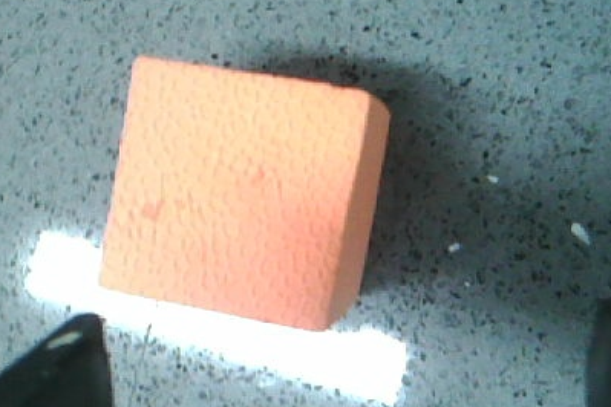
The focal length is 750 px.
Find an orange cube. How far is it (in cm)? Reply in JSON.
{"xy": [248, 175], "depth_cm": 18.2}
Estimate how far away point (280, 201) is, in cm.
18.0
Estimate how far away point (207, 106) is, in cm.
18.4
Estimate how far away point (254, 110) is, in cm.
18.3
